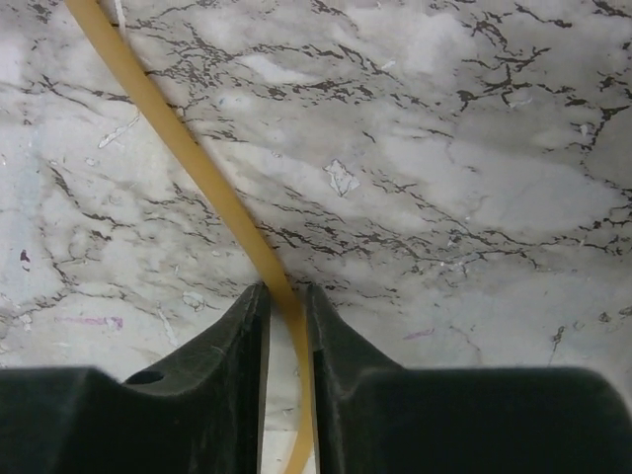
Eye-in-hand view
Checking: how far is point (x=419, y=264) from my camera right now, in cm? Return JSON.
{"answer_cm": 14.6}
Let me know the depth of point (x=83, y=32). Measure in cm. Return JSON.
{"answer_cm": 11.8}
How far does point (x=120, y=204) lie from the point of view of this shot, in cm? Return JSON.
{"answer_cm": 13.9}
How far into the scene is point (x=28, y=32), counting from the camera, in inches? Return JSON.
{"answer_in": 4.7}
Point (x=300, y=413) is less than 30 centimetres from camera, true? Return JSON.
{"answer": true}
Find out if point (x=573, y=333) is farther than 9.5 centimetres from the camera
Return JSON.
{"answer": true}
